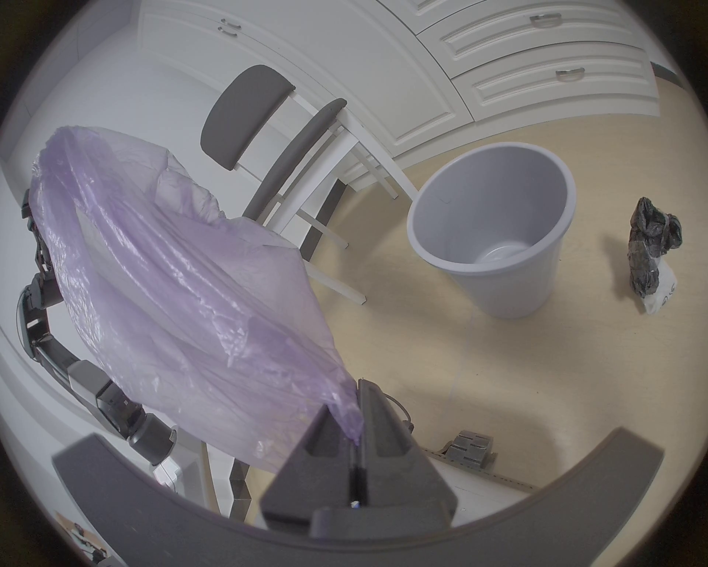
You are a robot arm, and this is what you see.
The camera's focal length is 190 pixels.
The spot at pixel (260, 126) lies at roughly 50.7 centimetres from the camera.
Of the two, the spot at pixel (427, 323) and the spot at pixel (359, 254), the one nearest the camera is the spot at pixel (427, 323).
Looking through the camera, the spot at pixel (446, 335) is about 39.2 centimetres away.
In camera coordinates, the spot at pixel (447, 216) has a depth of 32.1 centimetres.
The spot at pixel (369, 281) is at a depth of 67.9 centimetres.
